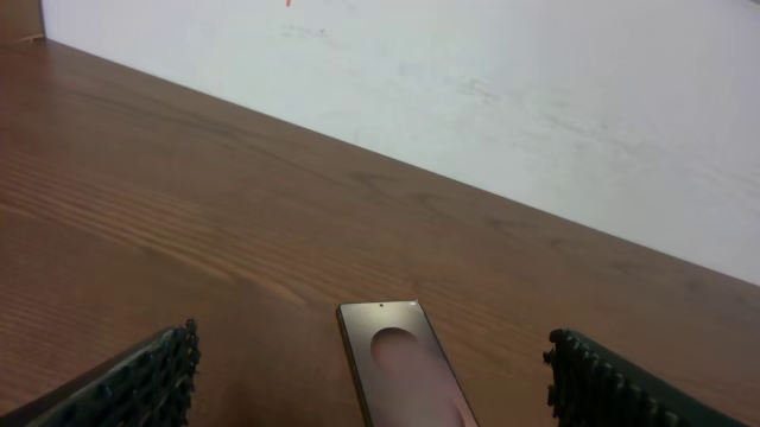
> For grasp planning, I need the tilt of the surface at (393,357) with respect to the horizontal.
Approx. 1 deg
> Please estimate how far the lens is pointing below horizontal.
Approx. 31 deg
